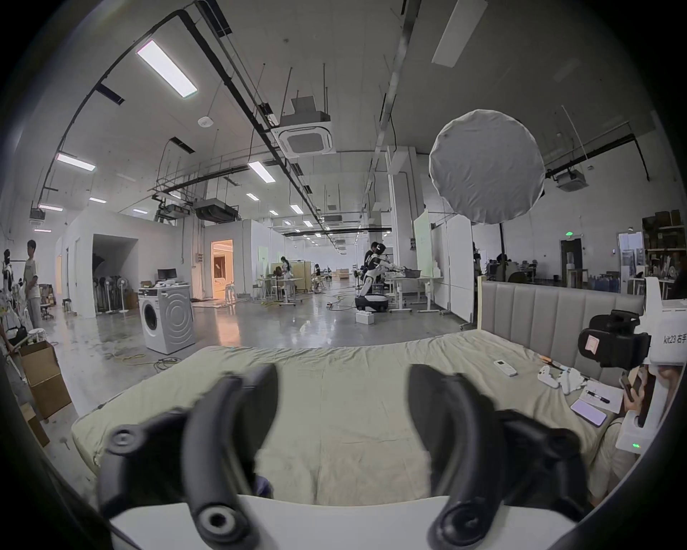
Could you estimate how much farther the spot at pixel (222, 266) is from the camera than the spot at pixel (228, 365)?
roughly 19.5 ft
Is the spot at pixel (467, 217) set back farther from the camera than the spot at pixel (228, 212)?
no
How much farther from the camera is the spot at pixel (325, 185) than the spot at pixel (383, 377)?
roughly 23.7 ft
Find the distance between the spot at pixel (206, 266) and the camera.
roughly 21.9 ft
How much is the distance from the spot at pixel (467, 217) to the spot at pixel (228, 365)?
roughly 6.1 ft
For the log: distance between the spot at pixel (228, 212) and the spot at pixel (383, 377)?
roughly 25.1 ft
